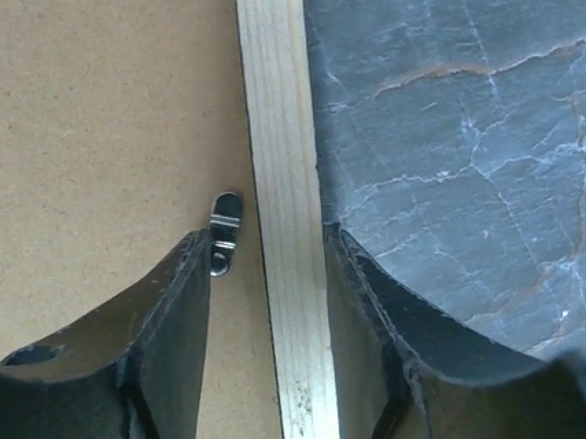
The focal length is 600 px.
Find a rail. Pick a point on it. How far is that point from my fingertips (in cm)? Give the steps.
Where the fingertips would meet: at (267, 243), depth ≈ 15.0 cm
Rail: at (265, 51), depth ≈ 14.9 cm
Forward = object depth - fingertip depth = 14.9 - 15.0 = -0.1 cm
Right of the fingertips ≈ -0.1 cm
Down from the fingertips ≈ -4.8 cm
Total distance = sqrt(forward^2 + right^2 + down^2) = sqrt((-0.1)^2 + (-0.1)^2 + (-4.8)^2) = 4.8 cm
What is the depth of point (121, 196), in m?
0.157
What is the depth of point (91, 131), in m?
0.153
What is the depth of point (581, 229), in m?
0.172
